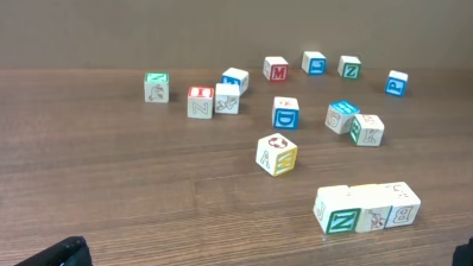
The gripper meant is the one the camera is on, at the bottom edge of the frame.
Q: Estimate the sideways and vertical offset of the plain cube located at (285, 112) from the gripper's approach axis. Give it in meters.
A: It's 0.007m to the right and 0.130m down.
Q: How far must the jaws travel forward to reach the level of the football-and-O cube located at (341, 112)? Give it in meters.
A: The football-and-O cube located at (341, 112) is 0.372m ahead.
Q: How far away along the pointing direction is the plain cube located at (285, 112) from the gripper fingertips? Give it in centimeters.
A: The plain cube located at (285, 112): 36.7cm.
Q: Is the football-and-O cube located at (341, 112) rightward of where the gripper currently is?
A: Yes
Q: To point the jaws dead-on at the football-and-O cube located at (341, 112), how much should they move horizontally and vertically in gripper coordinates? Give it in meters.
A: It's 0.077m to the right and 0.132m down.
